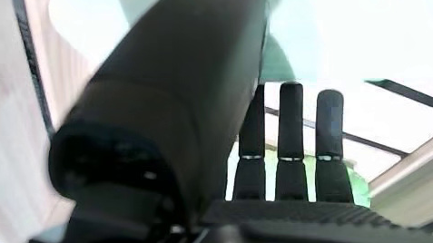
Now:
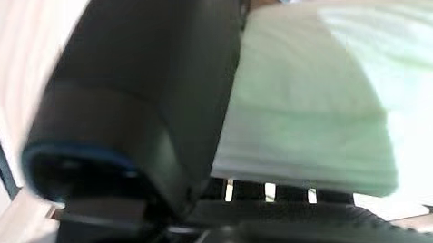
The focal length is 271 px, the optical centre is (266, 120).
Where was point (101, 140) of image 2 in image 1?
on the gripper
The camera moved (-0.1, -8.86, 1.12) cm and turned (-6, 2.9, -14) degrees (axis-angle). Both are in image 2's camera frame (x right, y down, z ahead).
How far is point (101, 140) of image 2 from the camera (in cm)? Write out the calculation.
Same point in image 1: it moves with the camera, so can't triangulate
Depth ~ 4.7 cm
